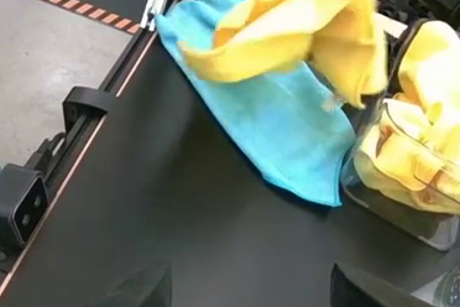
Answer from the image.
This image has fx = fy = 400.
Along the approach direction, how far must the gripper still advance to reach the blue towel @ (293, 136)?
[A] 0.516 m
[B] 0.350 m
[B]
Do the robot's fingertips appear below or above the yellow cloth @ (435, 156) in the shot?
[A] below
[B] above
[A]
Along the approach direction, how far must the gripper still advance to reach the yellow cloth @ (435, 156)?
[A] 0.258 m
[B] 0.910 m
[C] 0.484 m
[A]
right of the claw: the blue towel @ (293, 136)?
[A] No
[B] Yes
[B]
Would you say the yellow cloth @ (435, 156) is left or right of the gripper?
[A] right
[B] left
[A]
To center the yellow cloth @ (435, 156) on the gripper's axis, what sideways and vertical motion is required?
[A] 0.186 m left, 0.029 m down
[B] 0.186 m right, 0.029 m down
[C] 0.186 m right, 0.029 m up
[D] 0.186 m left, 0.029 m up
[B]
